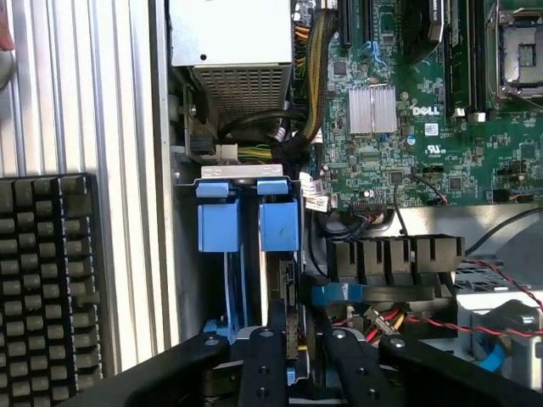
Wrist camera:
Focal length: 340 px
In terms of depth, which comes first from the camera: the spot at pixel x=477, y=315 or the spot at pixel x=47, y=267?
The spot at pixel x=477, y=315.

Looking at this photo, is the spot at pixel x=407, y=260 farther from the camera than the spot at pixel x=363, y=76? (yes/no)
No.

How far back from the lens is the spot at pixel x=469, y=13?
Approximately 31.0 cm.

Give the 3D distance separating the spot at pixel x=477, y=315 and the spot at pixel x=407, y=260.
Approximately 6.1 cm.

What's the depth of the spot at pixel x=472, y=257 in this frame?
Approximately 33.0 cm.

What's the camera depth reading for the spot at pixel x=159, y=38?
Approximately 16.6 cm.

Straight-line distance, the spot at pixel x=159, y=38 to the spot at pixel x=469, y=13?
Approximately 29.8 cm.

